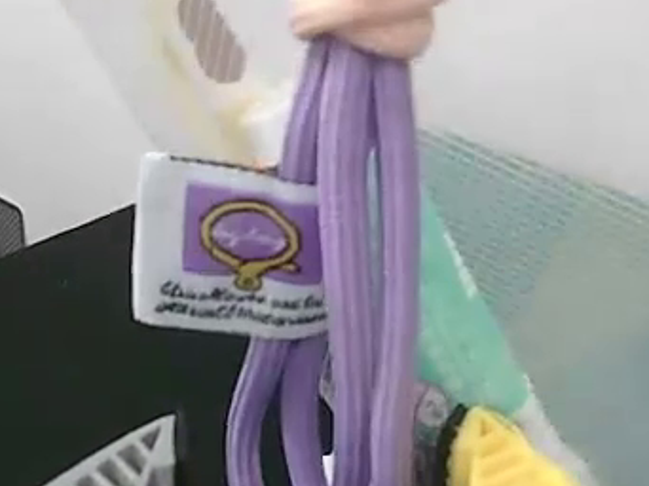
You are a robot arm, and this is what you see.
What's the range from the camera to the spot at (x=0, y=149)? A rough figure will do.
123 cm
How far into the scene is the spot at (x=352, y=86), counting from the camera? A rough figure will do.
13 cm
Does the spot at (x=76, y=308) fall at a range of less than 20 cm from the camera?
nope
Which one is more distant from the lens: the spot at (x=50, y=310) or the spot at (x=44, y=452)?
the spot at (x=50, y=310)
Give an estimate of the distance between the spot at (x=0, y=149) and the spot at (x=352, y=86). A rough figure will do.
120 cm
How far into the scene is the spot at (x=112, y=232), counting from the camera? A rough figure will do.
52 cm
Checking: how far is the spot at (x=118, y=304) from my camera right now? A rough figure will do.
46 cm
